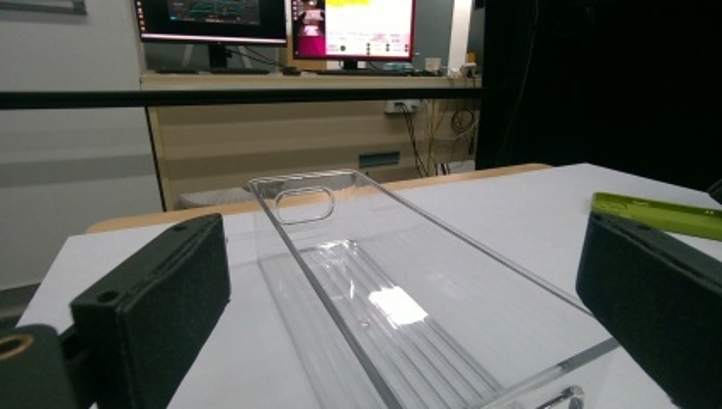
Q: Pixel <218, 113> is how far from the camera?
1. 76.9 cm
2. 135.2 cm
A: 2.
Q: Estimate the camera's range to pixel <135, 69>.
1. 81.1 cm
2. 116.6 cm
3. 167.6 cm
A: 2.
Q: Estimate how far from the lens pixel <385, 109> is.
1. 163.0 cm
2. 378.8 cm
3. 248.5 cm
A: 1.
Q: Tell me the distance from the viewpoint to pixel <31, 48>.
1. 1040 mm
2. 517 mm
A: 1.
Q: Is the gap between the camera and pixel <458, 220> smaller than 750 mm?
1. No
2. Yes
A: 2.
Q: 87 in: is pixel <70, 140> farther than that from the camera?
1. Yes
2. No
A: 2.
